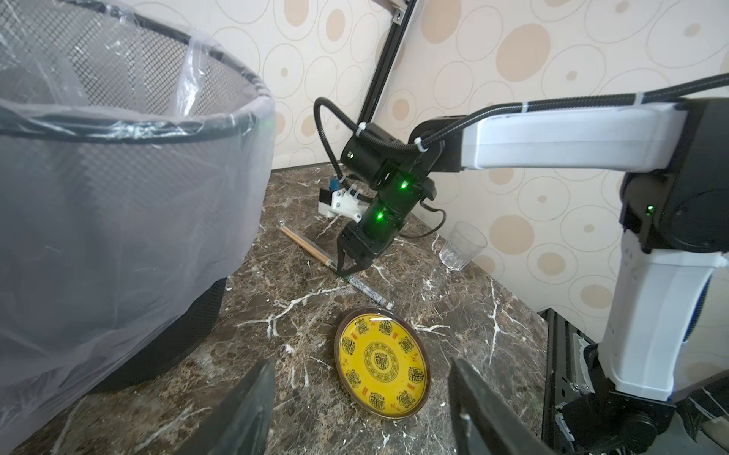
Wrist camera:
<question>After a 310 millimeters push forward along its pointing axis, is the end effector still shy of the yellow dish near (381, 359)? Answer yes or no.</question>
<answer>No.</answer>
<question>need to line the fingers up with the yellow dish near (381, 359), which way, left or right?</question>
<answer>Right.</answer>
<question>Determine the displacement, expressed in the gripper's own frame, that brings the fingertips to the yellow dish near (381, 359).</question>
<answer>Right 29 millimeters, down 247 millimeters and forward 193 millimeters.</answer>
